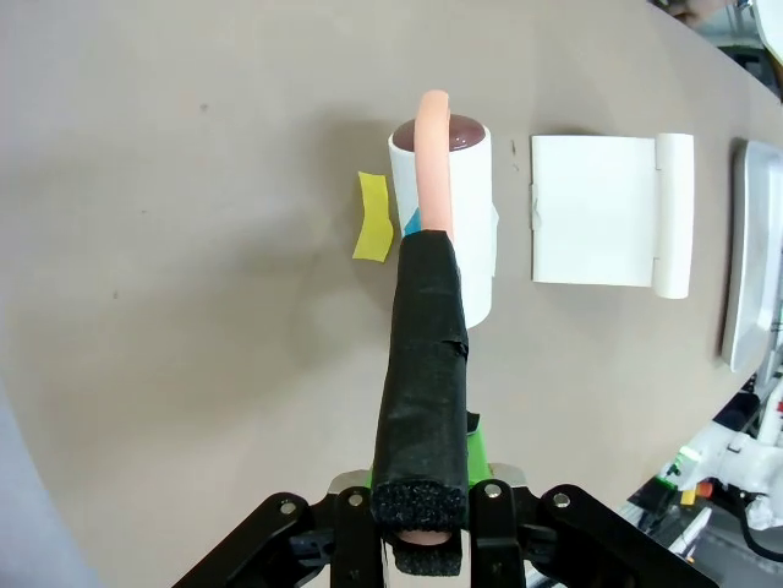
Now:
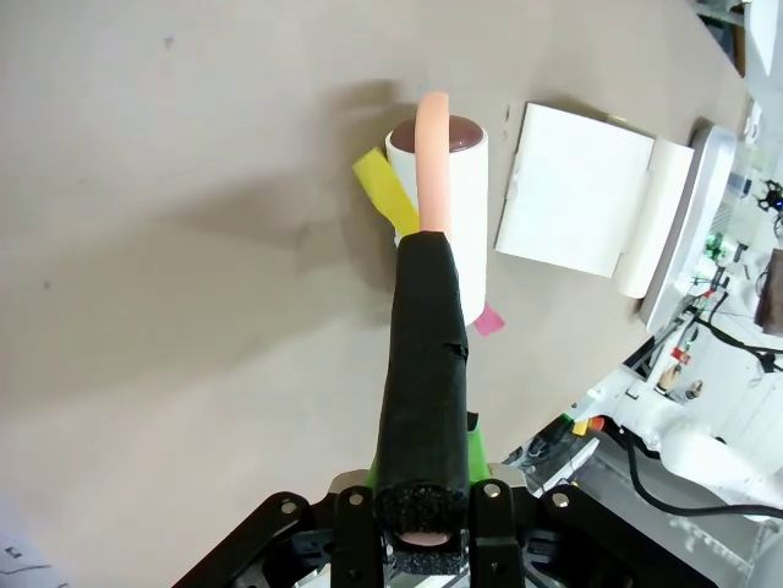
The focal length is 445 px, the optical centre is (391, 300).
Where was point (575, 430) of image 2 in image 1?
[683, 500]
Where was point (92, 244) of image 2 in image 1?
[150, 265]
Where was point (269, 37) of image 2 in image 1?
[281, 100]
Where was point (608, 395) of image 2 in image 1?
[711, 454]
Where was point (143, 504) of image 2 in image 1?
[195, 528]
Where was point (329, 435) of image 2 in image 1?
hidden
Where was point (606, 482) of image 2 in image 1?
[728, 558]
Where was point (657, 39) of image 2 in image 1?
[660, 63]
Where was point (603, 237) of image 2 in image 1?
[632, 246]
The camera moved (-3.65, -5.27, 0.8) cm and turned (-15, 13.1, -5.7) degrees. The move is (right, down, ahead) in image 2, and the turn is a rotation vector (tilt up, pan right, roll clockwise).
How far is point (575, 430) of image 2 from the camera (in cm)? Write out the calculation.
Same point in image 1: (683, 500)
Lens distortion: too large to triangulate
Depth by eye: about 111.3 cm
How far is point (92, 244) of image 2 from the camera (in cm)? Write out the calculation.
Same point in image 1: (150, 265)
Lens distortion: too large to triangulate
Depth by eye: about 13.7 cm
